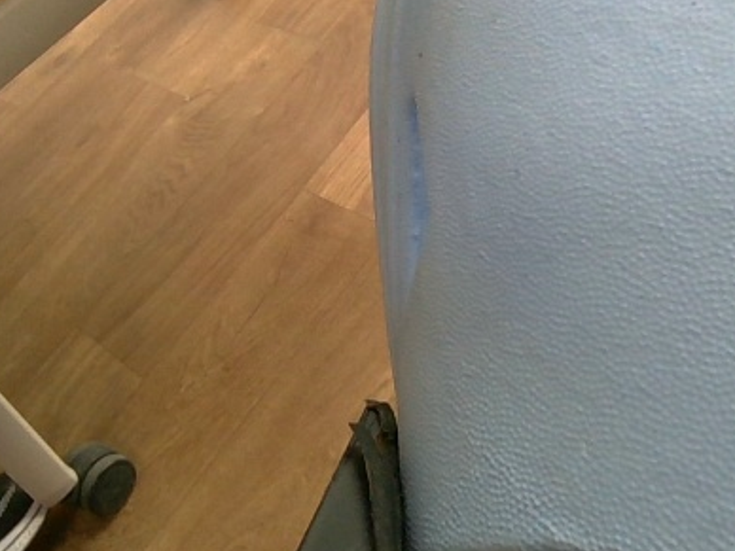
pixel (529, 84) vs pixel (88, 230), which is further away
Farther: pixel (88, 230)
How far apart, point to point, are pixel (88, 343) and pixel (675, 275)?
They're about 0.723 m apart.
Need the farther of pixel (243, 476) and pixel (88, 343) from the camera.
That would be pixel (88, 343).
Quick one: depth of pixel (614, 180)?
Somewhere near 0.065 m.
How far does the camera sit from pixel (546, 347)?
Depth: 0.066 m.
